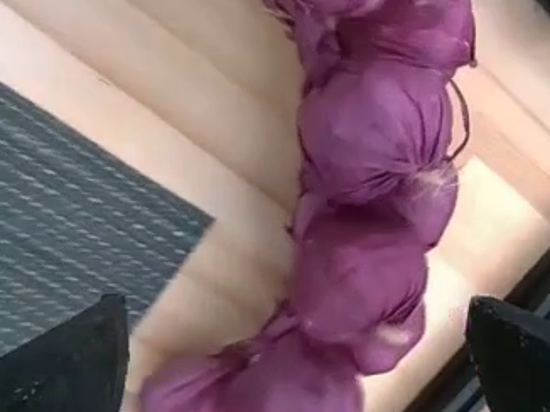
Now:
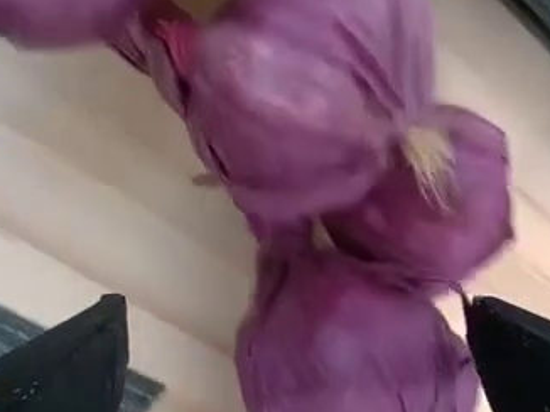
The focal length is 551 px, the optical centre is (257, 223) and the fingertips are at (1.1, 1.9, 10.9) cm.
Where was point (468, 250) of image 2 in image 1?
[446, 50]
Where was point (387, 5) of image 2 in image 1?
out of view
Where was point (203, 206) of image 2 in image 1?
[258, 65]
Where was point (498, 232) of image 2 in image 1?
[464, 47]
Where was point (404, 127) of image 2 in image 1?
out of view
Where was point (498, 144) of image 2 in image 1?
out of view
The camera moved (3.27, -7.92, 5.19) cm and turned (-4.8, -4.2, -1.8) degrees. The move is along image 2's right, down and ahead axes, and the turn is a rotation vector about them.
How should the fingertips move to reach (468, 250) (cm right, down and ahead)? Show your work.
In image 1: (446, 50)
Lens distortion: small
With the camera's turn undone = (446, 50) rotated by (4.8, 4.2, 1.8) degrees = (506, -1)
Disparity in y = -1 - 250 = -251 px
Pixels from centre = -1 - 223 = -224 px
Depth = (focal length * move down - pixels from centre * move ahead) / disparity = (551 * (-7.92) - (-224) * 5.19) / (-251) = (-4363.92 - (-1162.56)) / (-251) = -3201.36 / (-251) = 12.8 cm
Right of the camera = (x - centre x) * depth / focal length = (468 - 257) * 12.8 / 551 = 4.9 cm
Down from the camera = (y - centre y) * depth / focal length = (250 - 223) * 12.8 / 551 = 0.6 cm
Offset = (right, down, depth) - fingertips = (4.9, 0.6, 12.8) - (1.1, 1.9, 10.9) = (3.8, -1.3, 1.9) cm
Is that point where the fingertips would close? no
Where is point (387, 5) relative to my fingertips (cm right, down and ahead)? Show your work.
In image 1: out of view, so can't triangulate
Depth by eye: about 9.0 cm
Right of the camera = (x - centre x) * depth / focal length = (387 - 257) * 9.0 / 551 = 2.1 cm
Down from the camera = (y - centre y) * depth / focal length = (5 - 223) * 9.0 / 551 = -3.6 cm
Offset = (right, down, depth) - fingertips = (2.1, -3.6, 9.0) - (1.1, 1.9, 10.9) = (1.0, -5.5, -1.9) cm
Is that point where the fingertips would close? no
